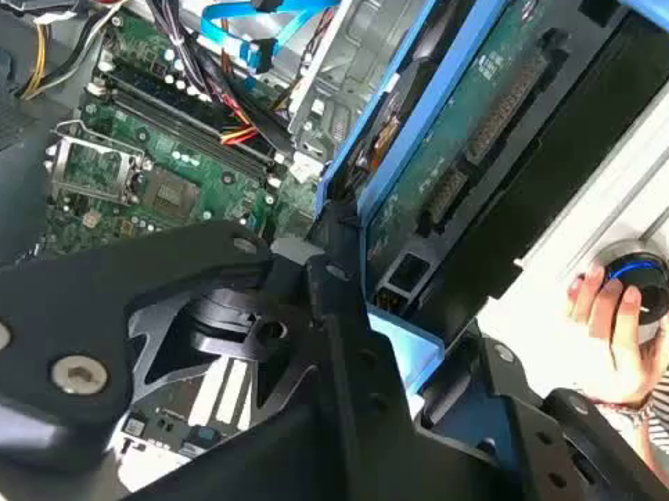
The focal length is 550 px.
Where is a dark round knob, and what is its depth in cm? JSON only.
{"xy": [640, 269], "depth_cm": 48.3}
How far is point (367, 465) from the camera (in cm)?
6.9
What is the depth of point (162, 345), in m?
0.102
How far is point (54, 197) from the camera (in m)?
0.479
